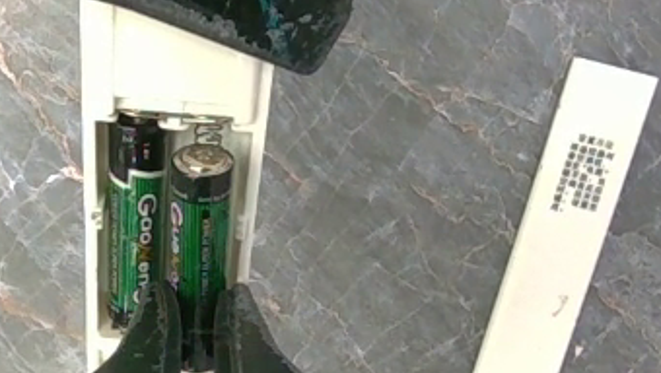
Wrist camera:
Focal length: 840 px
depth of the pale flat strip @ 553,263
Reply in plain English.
30.0 centimetres from the camera.
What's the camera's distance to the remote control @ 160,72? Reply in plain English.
I'd estimate 12.3 centimetres.
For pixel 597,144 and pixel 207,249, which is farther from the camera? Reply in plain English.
It's pixel 597,144.
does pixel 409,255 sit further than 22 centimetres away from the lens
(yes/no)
Yes
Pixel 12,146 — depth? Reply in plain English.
Its depth is about 27.8 centimetres.
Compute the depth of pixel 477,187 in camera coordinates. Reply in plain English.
About 29.7 centimetres from the camera.
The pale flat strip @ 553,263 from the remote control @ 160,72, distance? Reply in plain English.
Estimated: 20.7 centimetres.
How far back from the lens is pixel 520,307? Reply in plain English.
30.2 centimetres, roughly.
